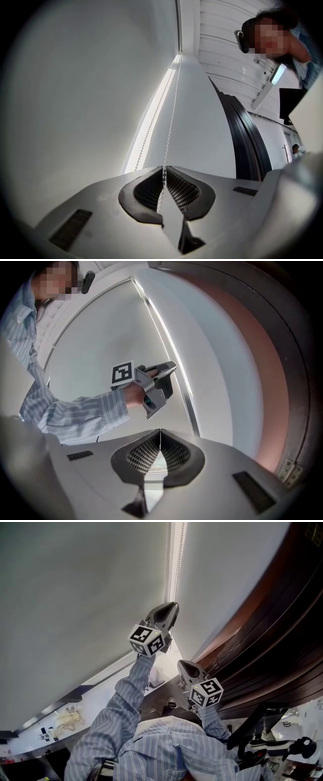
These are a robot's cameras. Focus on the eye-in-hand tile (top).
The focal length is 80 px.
camera range to the spot at pixel (146, 147) ... 16.4 centimeters.
3D dist the spot at pixel (186, 141) to the spot at pixel (134, 142) ... 12.1 centimeters.
distance camera to the spot at pixel (181, 61) ... 54.4 centimeters.
